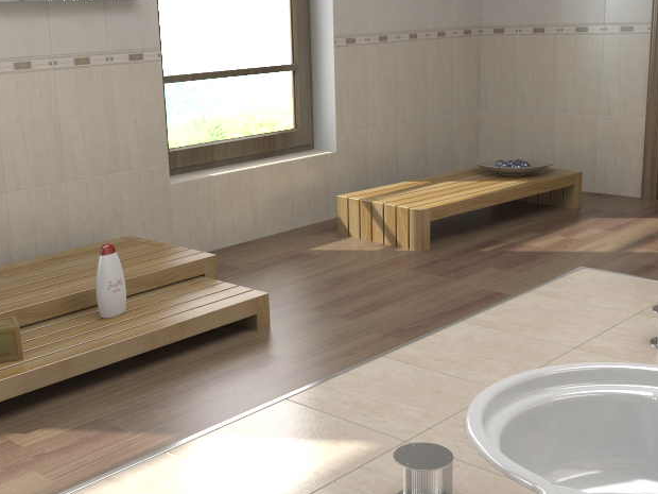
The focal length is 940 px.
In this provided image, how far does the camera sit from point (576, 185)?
575 cm

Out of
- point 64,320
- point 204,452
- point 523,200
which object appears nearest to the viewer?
point 204,452

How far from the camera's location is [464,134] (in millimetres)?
6611

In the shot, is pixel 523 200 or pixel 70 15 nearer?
pixel 70 15

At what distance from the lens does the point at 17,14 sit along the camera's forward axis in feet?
13.1

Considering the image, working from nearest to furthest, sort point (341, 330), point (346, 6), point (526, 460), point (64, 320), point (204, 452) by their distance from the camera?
point (204, 452), point (526, 460), point (64, 320), point (341, 330), point (346, 6)

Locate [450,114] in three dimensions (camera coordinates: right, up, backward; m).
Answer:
(0.82, 0.90, -6.46)

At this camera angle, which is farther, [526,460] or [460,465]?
[526,460]

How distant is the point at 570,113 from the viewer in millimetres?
6242

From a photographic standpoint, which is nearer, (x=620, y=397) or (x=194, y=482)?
(x=194, y=482)

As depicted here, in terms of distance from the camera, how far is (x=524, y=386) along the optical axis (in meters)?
3.14

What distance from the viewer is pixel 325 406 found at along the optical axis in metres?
2.99

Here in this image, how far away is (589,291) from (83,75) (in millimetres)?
2456

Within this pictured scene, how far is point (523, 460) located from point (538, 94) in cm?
375

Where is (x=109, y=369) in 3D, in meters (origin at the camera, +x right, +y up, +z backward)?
(-0.79, -0.44, -3.36)

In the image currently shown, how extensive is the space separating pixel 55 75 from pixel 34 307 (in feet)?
4.10

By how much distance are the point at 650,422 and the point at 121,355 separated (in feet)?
5.92

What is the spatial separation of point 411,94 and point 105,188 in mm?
2398

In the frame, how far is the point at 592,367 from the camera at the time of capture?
10.6 ft

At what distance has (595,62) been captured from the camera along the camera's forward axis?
19.9ft

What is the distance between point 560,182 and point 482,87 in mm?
1291

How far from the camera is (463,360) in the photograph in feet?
11.0

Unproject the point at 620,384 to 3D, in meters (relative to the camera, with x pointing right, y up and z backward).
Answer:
(0.99, -0.46, -3.22)
